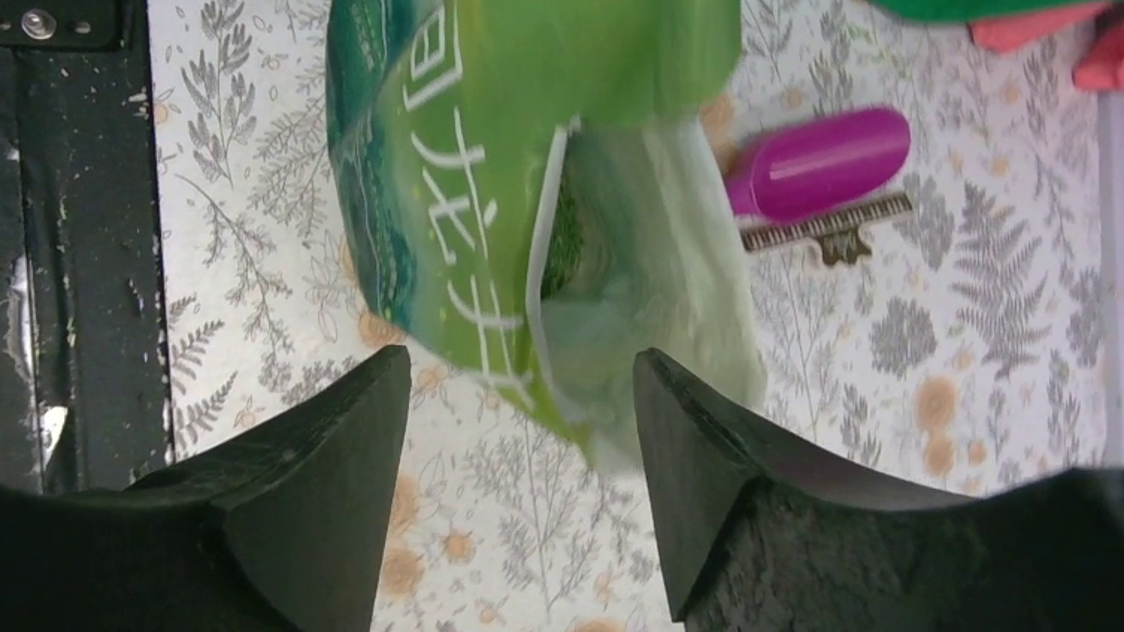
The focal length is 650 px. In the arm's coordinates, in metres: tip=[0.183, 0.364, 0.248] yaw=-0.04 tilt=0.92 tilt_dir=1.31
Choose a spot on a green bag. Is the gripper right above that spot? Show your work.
Green bag: at (497, 42)
Where the gripper would land: (480, 343)
Gap right in the image ~ -0.002 m
Gap up in the image ~ 0.079 m
Image right, in the arm's axes = (cos(yaw), sin(yaw)) = (cos(-0.04), sin(-0.04)) = (0.999, -0.040)
Image up, in the arm's axes = (-sin(yaw), cos(yaw)) = (0.040, 0.999)
Move = gap right * image right + gap up * image up = -0.002 * (0.999, -0.040) + 0.079 * (0.040, 0.999) = (0.001, 0.079) m
New position = tip + move = (0.183, 0.364) + (0.001, 0.079) = (0.184, 0.443) m
Distance to move = sqrt(0.001**2 + 0.079**2) = 0.079 m
Lined up (within 0.02 m)? 0.079 >= 0.02, so no
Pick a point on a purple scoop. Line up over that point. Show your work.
Purple scoop: at (827, 160)
Where the gripper would land: (480, 343)
Gap right in the image ~ 0.253 m
Gap up in the image ~ 0.095 m
Image right, in the arm's axes = (cos(yaw), sin(yaw)) = (cos(-0.04), sin(-0.04)) = (0.999, -0.040)
Image up, in the arm's axes = (-sin(yaw), cos(yaw)) = (0.040, 0.999)
Move = gap right * image right + gap up * image up = 0.253 * (0.999, -0.040) + 0.095 * (0.040, 0.999) = (0.257, 0.085) m
New position = tip + move = (0.183, 0.364) + (0.257, 0.085) = (0.440, 0.449) m
Distance to move = sqrt(0.257**2 + 0.085**2) = 0.271 m
Already lined up (within 0.02 m)? 0.271 >= 0.02, so no
